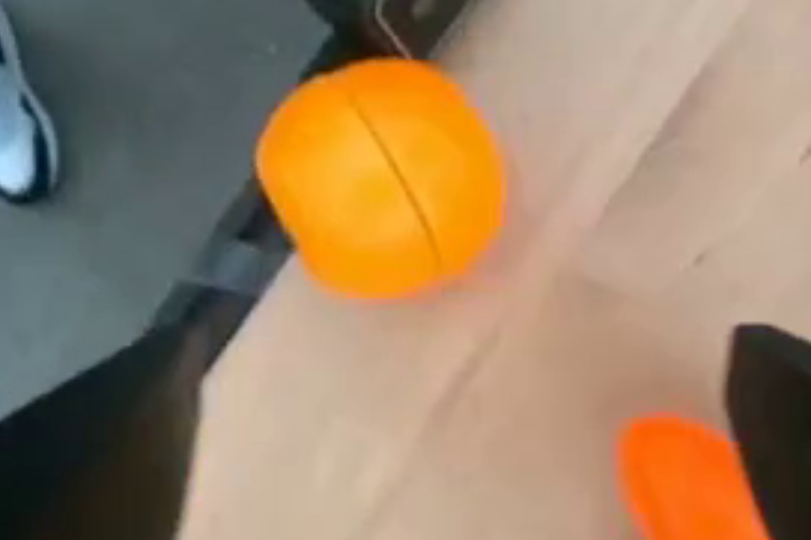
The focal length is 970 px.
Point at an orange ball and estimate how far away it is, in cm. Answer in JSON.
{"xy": [377, 156], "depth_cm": 19.6}
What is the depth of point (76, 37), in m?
1.23
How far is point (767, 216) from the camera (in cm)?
22.4
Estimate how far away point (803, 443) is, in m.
0.09
